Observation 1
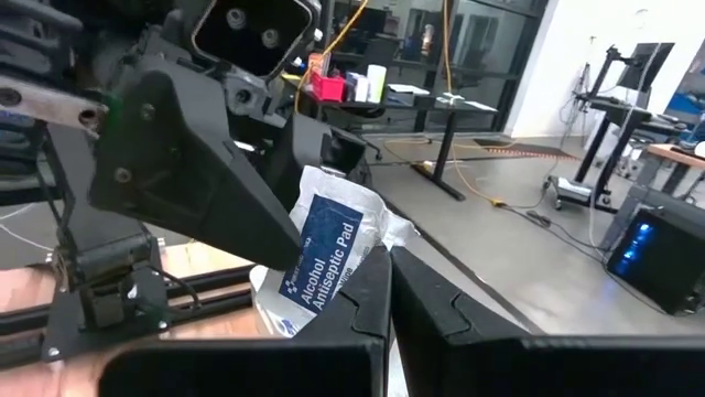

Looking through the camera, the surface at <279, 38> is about 0.173 metres away.
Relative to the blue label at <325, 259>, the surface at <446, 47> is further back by 3.707 metres.
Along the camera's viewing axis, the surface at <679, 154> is 2.179 metres out.
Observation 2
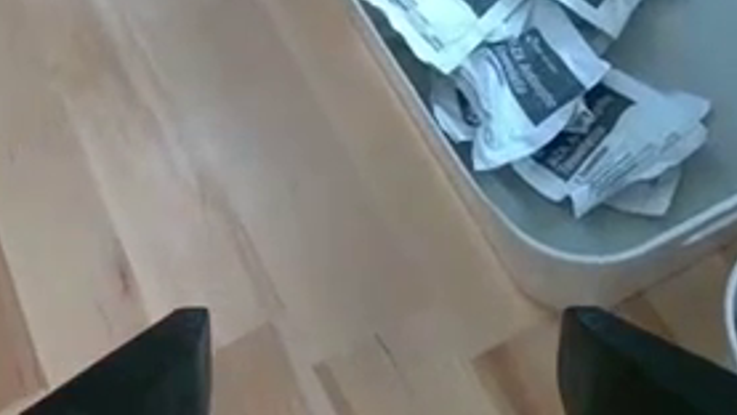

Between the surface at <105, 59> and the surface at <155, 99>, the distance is 0.032 metres.
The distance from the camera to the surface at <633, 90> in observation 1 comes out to 2.752 metres.
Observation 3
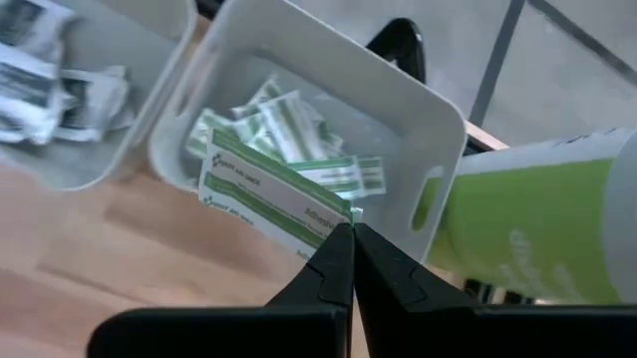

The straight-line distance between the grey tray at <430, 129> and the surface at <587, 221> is 0.137 metres.
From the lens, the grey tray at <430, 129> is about 0.269 metres away.
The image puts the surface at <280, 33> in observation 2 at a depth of 0.341 metres.
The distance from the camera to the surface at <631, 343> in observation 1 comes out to 0.035 metres.
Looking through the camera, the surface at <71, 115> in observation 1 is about 0.123 metres away.
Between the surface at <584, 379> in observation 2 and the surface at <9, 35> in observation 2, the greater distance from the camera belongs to the surface at <9, 35> in observation 2.
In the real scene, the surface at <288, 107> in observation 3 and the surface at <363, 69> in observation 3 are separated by 0.063 metres, point to point.
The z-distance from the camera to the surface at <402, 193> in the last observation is 0.281 metres.
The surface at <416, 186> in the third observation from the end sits 3.118 metres from the camera.
